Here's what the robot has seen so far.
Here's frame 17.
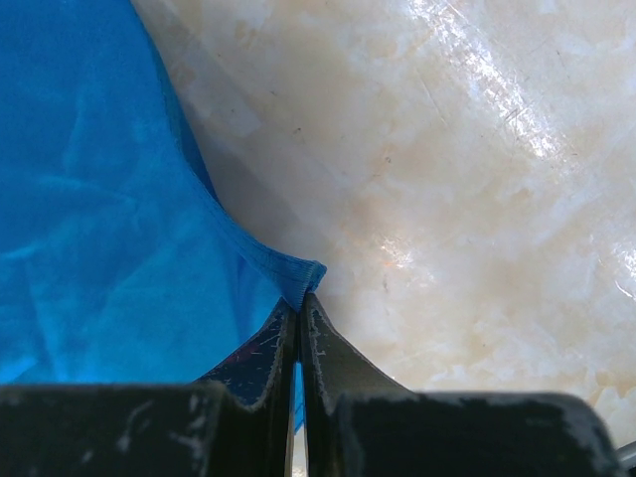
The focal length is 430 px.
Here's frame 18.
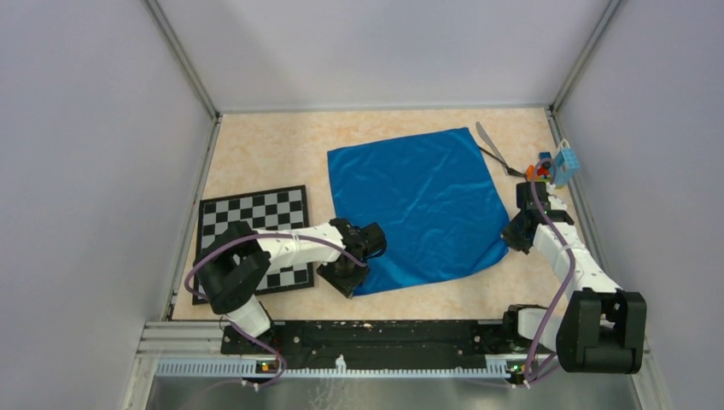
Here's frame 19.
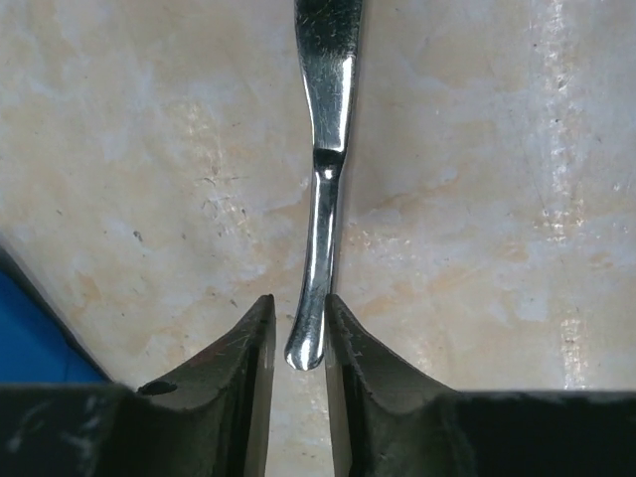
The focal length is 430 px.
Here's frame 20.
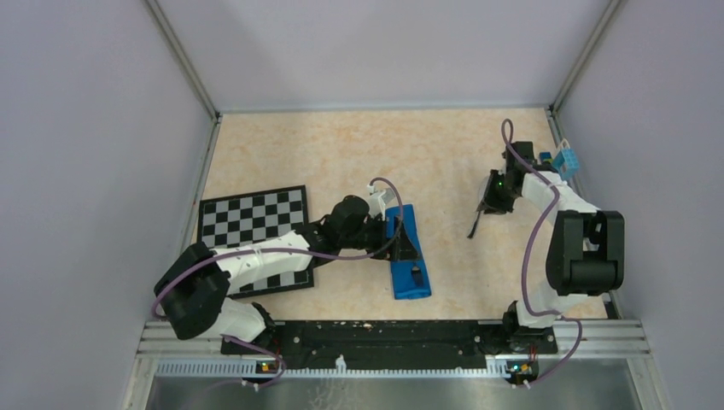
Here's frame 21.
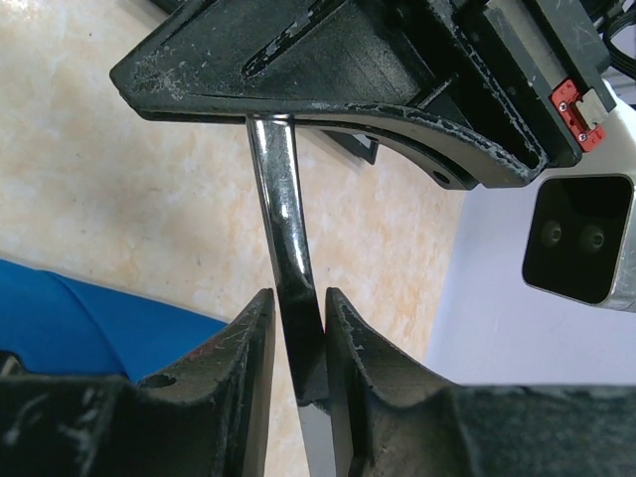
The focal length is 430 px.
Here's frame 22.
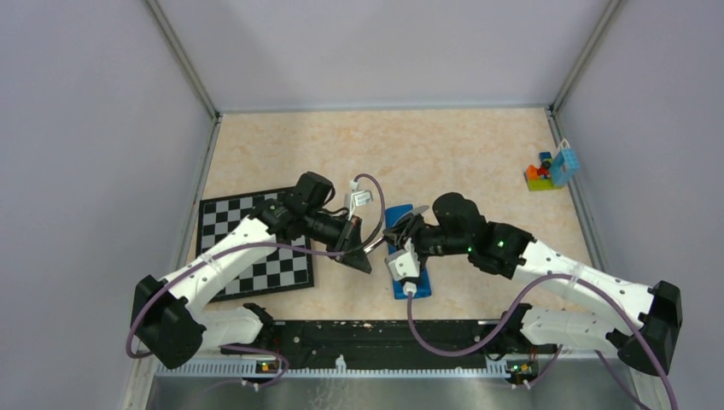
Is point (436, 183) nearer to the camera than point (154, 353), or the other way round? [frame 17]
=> point (436, 183)
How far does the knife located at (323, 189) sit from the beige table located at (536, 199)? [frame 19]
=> roughly 7.6 centimetres
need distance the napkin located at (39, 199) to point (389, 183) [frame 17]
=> roughly 15.4 centimetres
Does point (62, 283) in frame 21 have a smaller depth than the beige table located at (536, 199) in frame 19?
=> no
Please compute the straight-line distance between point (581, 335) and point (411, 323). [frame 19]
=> roughly 6.7 centimetres
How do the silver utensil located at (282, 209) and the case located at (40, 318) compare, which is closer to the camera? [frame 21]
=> the silver utensil
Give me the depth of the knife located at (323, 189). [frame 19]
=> roughly 16.6 centimetres
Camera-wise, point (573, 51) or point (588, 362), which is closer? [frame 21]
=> point (573, 51)
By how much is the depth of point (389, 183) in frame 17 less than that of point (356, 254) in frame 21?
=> 36.8 centimetres
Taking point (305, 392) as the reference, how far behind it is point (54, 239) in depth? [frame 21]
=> roughly 13.9 centimetres
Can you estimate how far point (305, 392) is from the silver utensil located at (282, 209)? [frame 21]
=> roughly 6.0 centimetres
